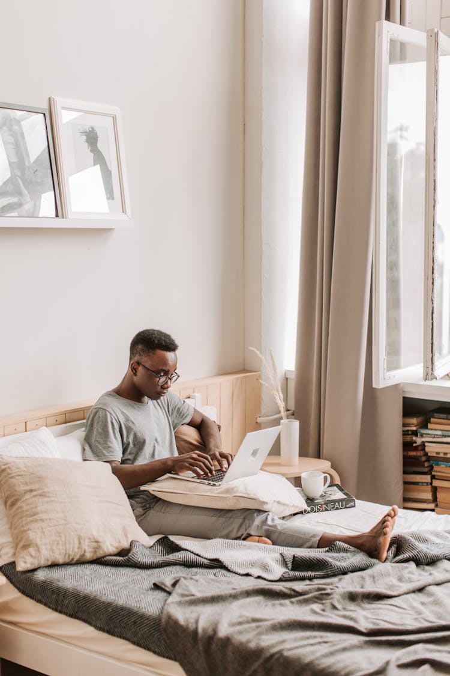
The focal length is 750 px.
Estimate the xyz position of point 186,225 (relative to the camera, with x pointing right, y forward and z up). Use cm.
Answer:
(-17, 328, 50)

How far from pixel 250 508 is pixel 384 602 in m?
0.66

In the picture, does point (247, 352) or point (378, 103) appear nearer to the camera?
point (378, 103)

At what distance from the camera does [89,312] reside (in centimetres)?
285

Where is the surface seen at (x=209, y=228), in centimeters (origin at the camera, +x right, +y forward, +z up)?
(-7, 341, 50)

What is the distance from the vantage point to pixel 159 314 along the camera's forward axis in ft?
10.4

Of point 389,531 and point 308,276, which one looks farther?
point 308,276

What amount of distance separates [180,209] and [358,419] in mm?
1209

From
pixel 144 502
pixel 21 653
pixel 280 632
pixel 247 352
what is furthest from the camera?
pixel 247 352

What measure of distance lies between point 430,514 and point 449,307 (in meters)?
1.15

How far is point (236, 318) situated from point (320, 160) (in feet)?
2.74

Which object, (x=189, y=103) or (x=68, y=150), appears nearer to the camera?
(x=68, y=150)

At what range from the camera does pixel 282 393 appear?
370cm

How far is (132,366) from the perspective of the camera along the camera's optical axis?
2.64 m

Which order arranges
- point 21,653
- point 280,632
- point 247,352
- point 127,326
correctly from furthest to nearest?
point 247,352, point 127,326, point 21,653, point 280,632

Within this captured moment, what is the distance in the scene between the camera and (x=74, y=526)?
2119 mm

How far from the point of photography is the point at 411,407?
3.54 m

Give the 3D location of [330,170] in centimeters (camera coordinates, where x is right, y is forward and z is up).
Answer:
(47, 334, 75)

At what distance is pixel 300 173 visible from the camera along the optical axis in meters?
3.74

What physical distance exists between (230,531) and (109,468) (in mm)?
434

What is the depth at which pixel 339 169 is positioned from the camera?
10.8 feet

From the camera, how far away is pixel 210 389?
10.8ft

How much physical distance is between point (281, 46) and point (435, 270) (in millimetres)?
1517
